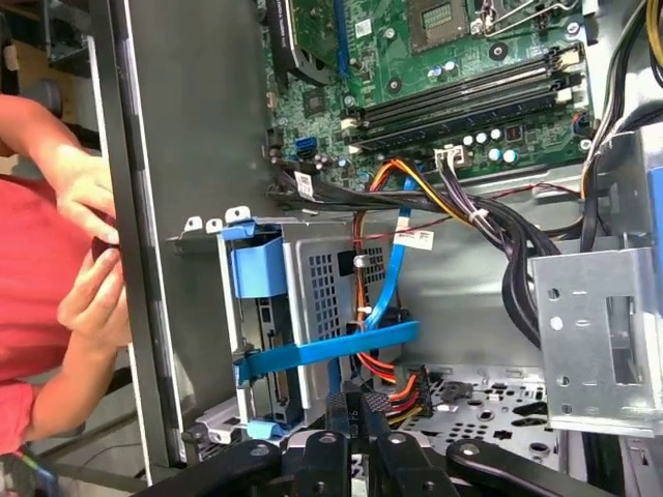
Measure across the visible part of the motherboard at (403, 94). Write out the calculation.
Physical size ≈ 24.9 cm
Opposite edges: (267, 94), (588, 94)
Size in the image = 588 - 267 = 321 px
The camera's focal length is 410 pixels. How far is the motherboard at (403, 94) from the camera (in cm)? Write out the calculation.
Depth = focal length * physical size / size in the image = 410 * 24.9 / 321 = 31.8 cm
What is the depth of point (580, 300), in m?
0.136
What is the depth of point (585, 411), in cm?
13.8
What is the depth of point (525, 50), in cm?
26.7
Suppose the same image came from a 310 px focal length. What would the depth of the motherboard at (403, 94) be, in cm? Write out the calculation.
Depth = focal length * physical size / size in the image = 310 * 24.9 / 321 = 24.0 cm
